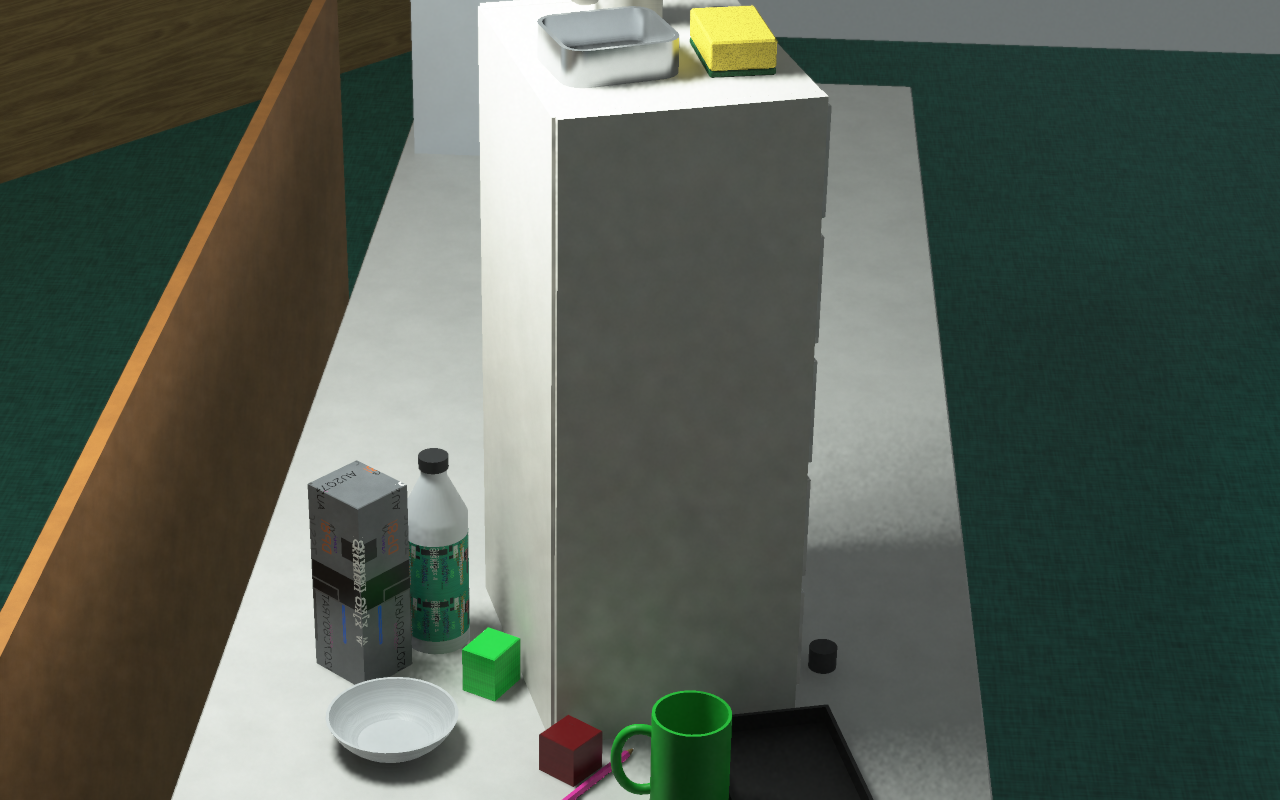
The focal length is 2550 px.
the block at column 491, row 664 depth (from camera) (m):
2.5
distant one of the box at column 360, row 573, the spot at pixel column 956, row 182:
spot at pixel column 956, row 182
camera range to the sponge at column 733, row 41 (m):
2.2
